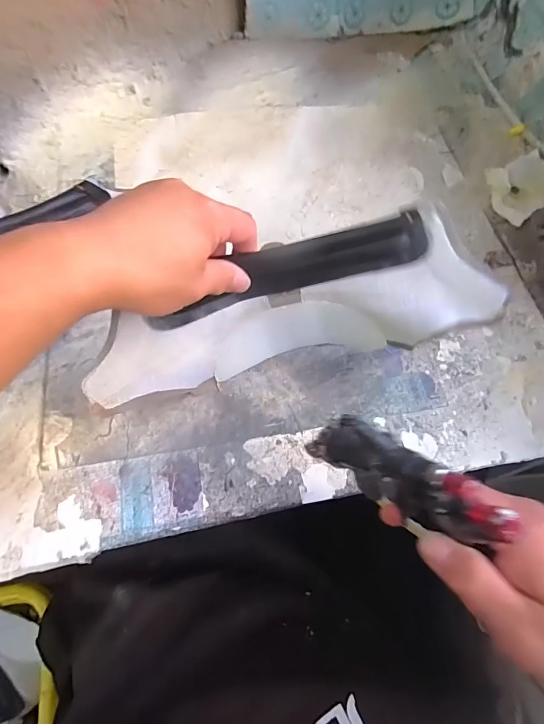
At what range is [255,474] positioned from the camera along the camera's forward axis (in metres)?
0.37

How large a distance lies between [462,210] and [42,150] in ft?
1.81

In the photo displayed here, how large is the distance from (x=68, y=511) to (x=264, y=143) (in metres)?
0.50

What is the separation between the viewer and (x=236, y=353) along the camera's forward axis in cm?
38.7

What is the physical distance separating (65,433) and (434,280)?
0.36 meters

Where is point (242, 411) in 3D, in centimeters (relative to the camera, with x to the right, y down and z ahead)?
(-2.8, 4.9, 39.2)

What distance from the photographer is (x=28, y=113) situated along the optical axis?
517 millimetres

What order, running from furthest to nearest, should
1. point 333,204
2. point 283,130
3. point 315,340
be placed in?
1. point 283,130
2. point 333,204
3. point 315,340

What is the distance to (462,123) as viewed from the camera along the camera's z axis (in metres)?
0.61

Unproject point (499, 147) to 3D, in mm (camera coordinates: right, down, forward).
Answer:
(329, -310, 581)

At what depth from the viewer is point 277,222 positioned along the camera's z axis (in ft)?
1.66

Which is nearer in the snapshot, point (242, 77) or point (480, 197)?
point (480, 197)

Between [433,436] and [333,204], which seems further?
[333,204]

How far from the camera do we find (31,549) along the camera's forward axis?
0.34m

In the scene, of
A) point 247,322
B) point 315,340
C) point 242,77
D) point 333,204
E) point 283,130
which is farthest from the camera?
point 242,77

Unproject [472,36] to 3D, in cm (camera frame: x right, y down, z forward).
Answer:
(34.5, -56.0, 69.7)

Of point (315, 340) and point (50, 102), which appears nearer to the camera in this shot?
point (315, 340)

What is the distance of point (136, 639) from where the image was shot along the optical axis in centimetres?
41.6

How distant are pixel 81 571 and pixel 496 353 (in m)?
0.55

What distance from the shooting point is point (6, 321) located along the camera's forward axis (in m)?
0.19

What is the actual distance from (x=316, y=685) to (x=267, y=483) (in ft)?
0.51

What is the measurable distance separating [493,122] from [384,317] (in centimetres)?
47.2

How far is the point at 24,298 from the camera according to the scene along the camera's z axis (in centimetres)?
19.7
